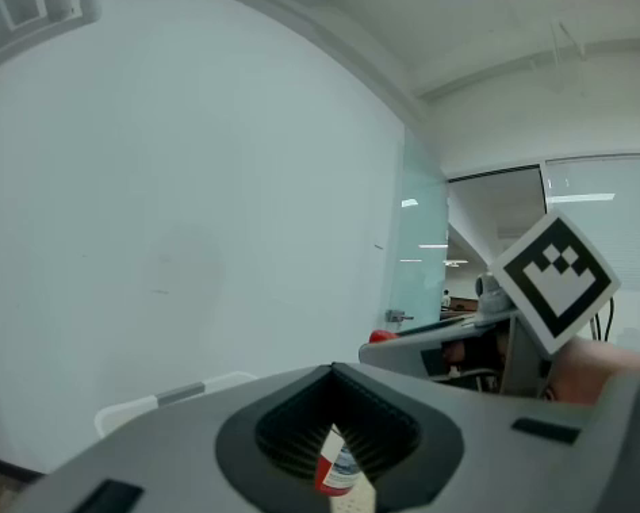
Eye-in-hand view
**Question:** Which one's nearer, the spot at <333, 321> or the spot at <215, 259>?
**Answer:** the spot at <215, 259>

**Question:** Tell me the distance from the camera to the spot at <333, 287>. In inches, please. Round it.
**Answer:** 41 in

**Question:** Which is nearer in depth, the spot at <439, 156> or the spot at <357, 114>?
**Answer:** the spot at <357, 114>

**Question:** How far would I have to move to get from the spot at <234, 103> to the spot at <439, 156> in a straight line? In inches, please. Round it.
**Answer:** 83 in

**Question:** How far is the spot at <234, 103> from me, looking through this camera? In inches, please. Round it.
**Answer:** 28 in

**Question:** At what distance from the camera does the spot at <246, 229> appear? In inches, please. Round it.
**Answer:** 31 in

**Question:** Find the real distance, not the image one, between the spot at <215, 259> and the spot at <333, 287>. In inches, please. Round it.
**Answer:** 23 in

